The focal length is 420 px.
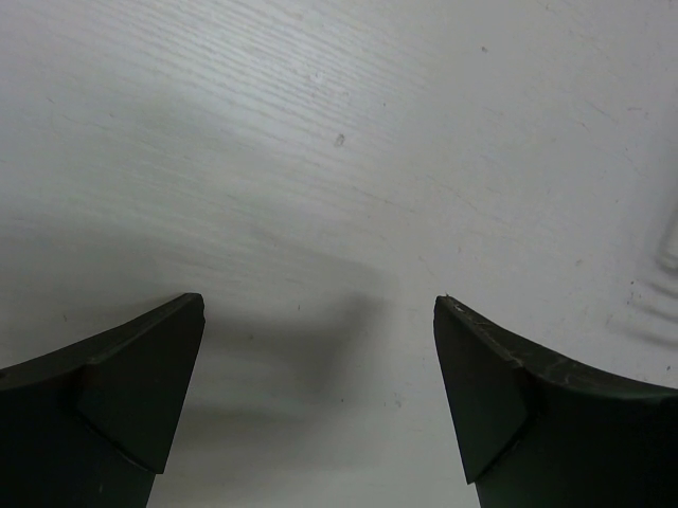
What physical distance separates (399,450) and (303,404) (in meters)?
0.062

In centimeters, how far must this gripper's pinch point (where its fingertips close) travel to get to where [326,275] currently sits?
2.0

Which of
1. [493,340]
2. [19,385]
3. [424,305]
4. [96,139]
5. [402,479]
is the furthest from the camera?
[402,479]

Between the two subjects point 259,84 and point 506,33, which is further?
point 506,33

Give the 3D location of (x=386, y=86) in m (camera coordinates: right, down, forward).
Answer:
(0.021, -0.066, 0.158)

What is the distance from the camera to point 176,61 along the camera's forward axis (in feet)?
0.427

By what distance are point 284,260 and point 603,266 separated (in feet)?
0.603

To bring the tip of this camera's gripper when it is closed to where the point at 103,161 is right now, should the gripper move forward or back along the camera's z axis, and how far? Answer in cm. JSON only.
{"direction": "back", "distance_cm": 2.0}

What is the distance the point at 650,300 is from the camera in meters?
0.254

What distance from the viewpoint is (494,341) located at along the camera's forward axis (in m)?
0.098

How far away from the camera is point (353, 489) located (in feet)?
0.648

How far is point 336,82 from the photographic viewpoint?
0.494 ft

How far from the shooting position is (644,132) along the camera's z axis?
217mm

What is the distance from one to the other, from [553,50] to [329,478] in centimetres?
21.9

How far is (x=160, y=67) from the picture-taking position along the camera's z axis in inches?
5.08

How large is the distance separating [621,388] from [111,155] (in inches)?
5.61

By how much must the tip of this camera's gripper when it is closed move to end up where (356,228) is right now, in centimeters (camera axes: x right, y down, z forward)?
(1.6, -2.9, 1.8)

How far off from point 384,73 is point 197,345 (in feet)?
0.398

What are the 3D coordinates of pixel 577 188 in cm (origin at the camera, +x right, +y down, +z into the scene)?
(12.5, -3.5, 20.9)

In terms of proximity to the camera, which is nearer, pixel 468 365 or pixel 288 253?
pixel 468 365

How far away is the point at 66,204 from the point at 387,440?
0.547ft

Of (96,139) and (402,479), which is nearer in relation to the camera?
(96,139)

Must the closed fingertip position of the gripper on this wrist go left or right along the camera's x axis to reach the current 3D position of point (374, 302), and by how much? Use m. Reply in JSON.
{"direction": "right", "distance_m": 0.024}

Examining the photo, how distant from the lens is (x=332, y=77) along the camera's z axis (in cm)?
15.0

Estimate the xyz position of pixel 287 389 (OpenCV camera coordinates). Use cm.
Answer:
(-1.8, 5.5, 17.2)

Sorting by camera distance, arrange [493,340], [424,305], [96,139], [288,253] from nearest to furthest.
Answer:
[493,340]
[96,139]
[288,253]
[424,305]

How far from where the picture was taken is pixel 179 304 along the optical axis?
0.131 metres
